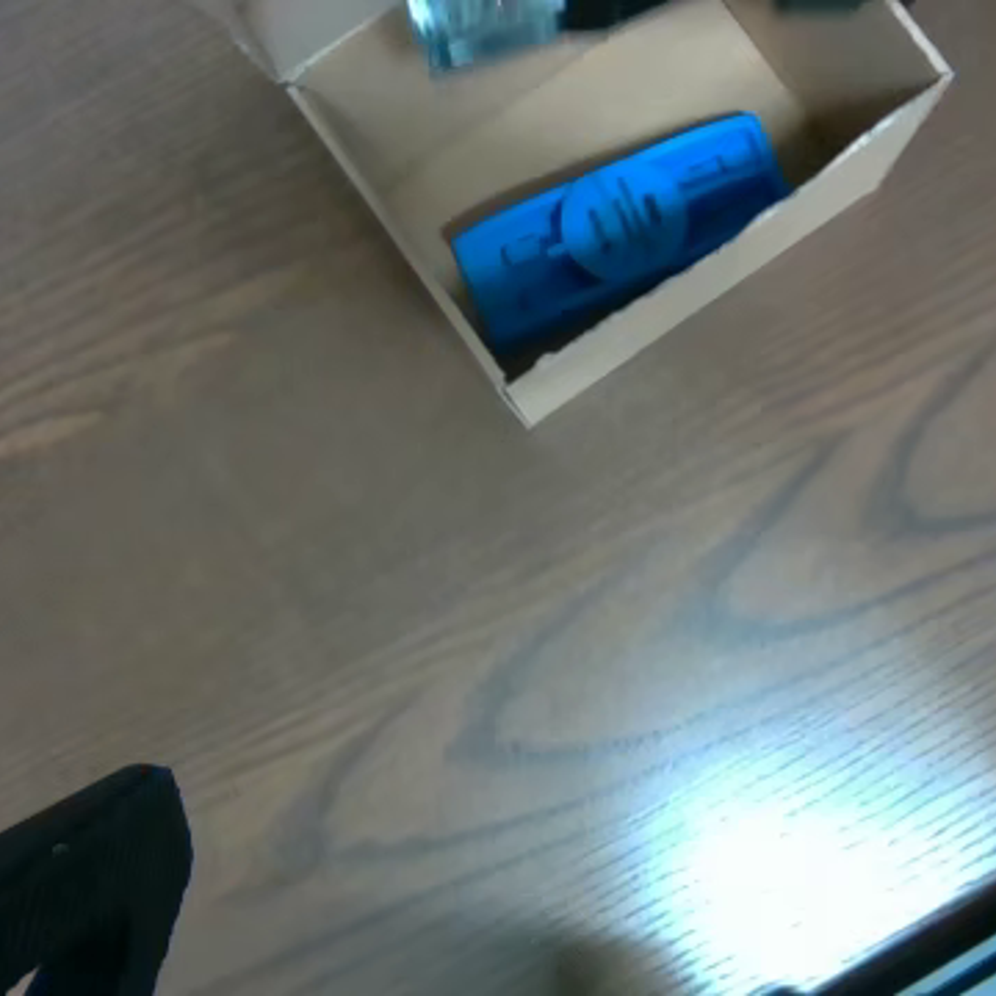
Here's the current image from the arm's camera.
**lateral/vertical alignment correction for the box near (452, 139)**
Left by 6.3 cm, up by 3.9 cm.

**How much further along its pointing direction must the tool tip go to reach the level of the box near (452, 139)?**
37.3 cm.

